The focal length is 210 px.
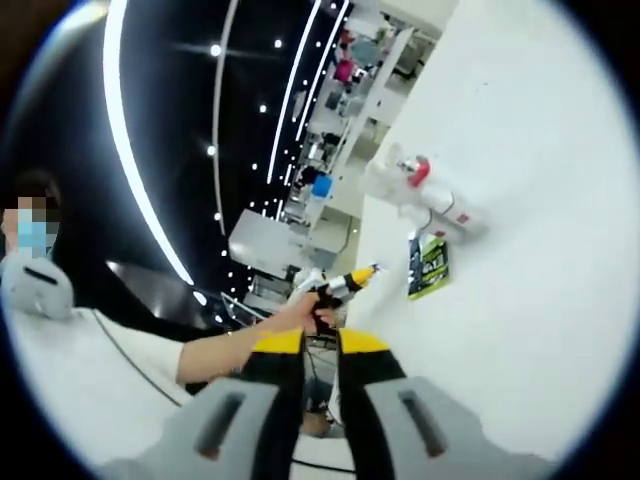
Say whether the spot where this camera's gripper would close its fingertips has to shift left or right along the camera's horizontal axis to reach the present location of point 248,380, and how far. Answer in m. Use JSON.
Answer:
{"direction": "left", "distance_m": 0.040}

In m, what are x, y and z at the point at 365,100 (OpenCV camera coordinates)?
(0.729, -2.255, 2.867)

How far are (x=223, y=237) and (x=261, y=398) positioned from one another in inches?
197.57

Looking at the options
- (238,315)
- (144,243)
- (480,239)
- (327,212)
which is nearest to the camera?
(480,239)

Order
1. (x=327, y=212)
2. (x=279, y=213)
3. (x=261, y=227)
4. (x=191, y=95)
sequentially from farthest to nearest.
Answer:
(x=279, y=213) > (x=261, y=227) > (x=327, y=212) > (x=191, y=95)

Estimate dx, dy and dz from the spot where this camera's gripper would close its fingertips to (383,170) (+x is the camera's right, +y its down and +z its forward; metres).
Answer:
(0.071, -0.143, 0.130)

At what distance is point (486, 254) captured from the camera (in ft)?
0.71

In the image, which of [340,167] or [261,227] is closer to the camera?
[340,167]

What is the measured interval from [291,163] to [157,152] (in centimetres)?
444.3

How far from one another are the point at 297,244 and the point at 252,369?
14.729 feet

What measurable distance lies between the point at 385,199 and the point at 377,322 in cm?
30.1

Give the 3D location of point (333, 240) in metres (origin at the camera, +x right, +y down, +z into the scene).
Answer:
(0.229, 0.063, 3.933)

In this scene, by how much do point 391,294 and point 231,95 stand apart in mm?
3576

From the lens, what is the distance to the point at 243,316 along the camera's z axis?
29.55 inches

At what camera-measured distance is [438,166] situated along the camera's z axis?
15.77 inches

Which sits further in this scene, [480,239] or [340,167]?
[340,167]

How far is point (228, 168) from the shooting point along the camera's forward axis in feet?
12.03

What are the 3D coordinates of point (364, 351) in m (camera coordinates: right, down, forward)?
(0.020, 0.052, 0.083)

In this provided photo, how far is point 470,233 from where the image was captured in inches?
10.14

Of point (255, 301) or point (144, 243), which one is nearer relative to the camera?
point (144, 243)

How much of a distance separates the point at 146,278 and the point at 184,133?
2393 mm

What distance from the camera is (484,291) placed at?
7.83 inches

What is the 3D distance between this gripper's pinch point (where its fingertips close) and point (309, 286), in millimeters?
339

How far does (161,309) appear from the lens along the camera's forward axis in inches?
28.54

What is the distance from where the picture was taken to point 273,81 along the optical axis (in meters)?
3.39

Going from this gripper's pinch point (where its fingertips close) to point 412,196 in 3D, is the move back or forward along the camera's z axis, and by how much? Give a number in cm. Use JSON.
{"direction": "forward", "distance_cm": 13.7}

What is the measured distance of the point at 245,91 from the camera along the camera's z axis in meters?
2.82
